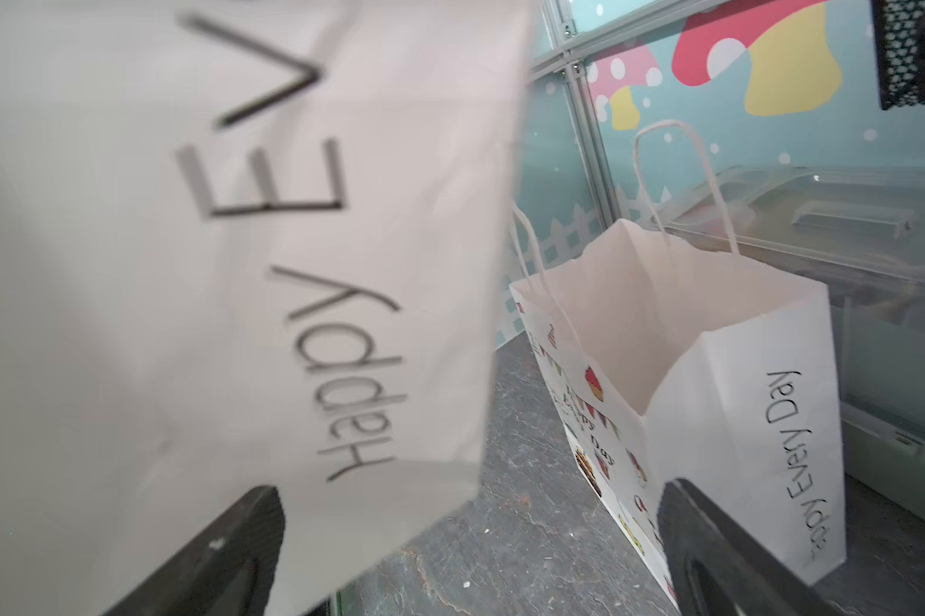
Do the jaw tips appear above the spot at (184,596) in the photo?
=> yes
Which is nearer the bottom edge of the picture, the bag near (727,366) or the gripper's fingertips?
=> the gripper's fingertips
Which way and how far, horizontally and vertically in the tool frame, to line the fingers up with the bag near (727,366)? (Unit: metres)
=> right: 0.158, down: 0.059
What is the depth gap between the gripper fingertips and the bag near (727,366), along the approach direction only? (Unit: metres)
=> 0.138
